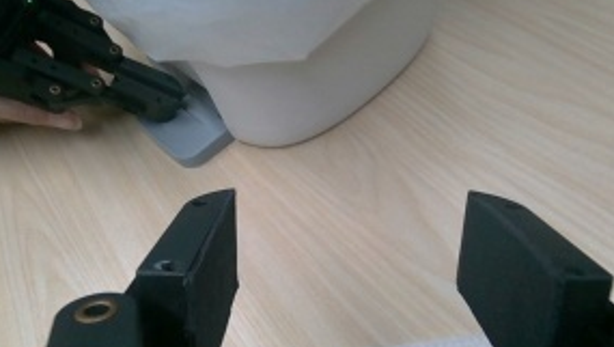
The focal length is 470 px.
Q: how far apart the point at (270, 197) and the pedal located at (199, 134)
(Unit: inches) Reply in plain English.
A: I'd say 2.5 inches.
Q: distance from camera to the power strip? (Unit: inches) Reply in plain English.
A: I can't find the power strip in this picture.
